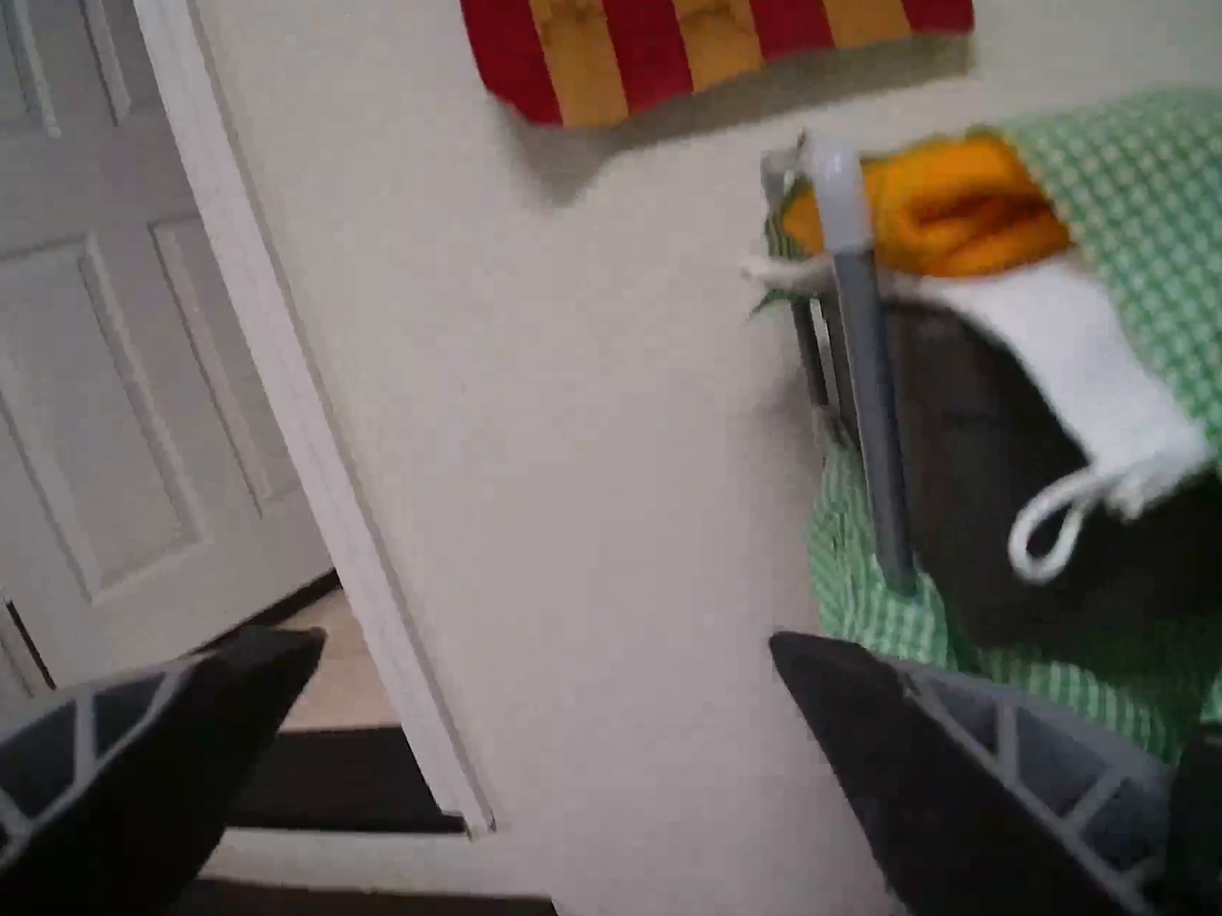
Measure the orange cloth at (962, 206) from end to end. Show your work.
Physical span ≈ 4.7 cm
Edge pixels: (872, 221), (1044, 194)
Span in the image = √((1044 - 872)² + (221 - 194)²) = 174 px
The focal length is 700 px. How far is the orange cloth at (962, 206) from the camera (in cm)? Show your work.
Depth = focal length × physical span / span in the image = 700 × 4.7 / 174 = 18.9 cm
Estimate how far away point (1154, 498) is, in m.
0.15
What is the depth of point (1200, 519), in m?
0.18
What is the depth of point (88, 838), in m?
0.07
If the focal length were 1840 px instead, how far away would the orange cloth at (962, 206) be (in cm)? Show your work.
Depth = focal length × physical span / span in the image = 1840 × 4.7 / 174 = 49.7 cm
